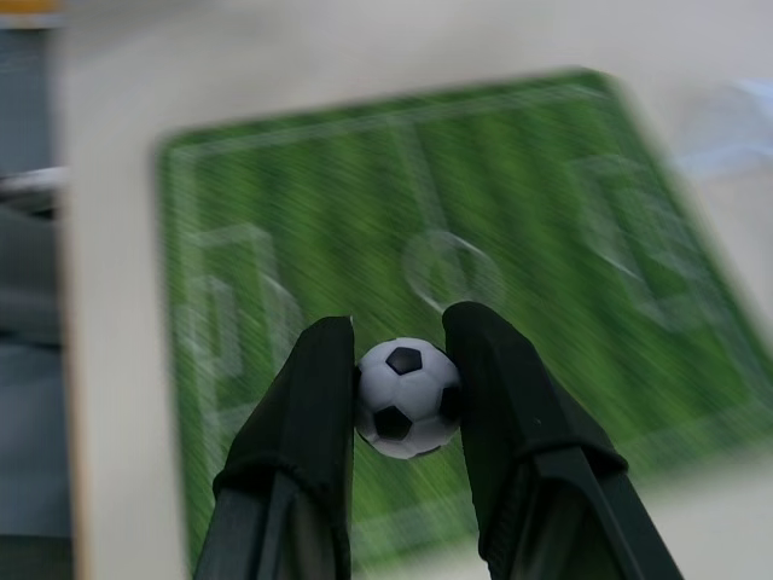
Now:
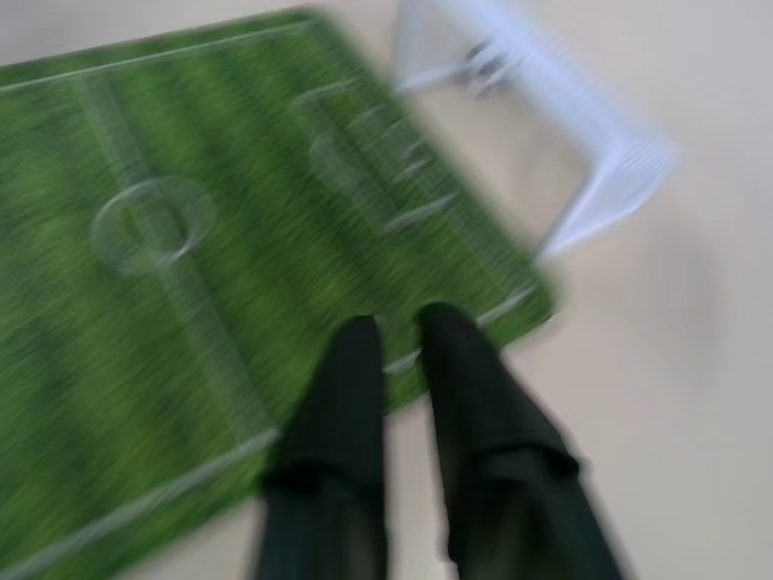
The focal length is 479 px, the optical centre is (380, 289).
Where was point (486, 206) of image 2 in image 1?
[749, 315]
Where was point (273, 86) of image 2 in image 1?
[555, 151]
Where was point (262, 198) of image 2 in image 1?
[541, 268]
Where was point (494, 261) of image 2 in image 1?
[750, 376]
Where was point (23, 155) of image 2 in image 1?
[353, 191]
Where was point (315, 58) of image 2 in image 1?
[595, 125]
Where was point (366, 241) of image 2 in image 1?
[629, 328]
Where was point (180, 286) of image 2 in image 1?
hidden
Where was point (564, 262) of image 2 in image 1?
out of view
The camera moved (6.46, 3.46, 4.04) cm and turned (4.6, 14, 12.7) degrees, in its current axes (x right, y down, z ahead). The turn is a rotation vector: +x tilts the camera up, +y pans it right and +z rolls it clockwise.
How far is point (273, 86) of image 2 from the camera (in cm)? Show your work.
Same point in image 1: (555, 151)
Lens distortion: small
Corrected for the turn = (555, 151) rotated by (-4.6, -14, -12.7) degrees = (402, 177)
Shift in x = 402 - 273 = 129 px
Pixels from centre = 402 - 380 = 22 px
Depth = (focal length * move right - pixels from centre * move ahead) / shift = (479 * 6.46 - 22 * 4.04) / 129 = (3094.34 - 88.88) / 129 = 3005.46 / 129 = 23.3 cm
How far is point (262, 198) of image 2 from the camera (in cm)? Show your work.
Same point in image 1: (541, 268)
Lens distortion: small
Corrected for the turn = (541, 268) rotated by (-4.6, -14, -12.7) degrees = (415, 286)
Shift in x = 415 - 262 = 153 px
Pixels from centre = 415 - 380 = 35 px
Depth = (focal length * move right - pixels from centre * move ahead) / shift = (479 * 6.46 - 35 * 4.04) / 153 = (3094.34 - 141.4) / 153 = 2952.94 / 153 = 19.3 cm
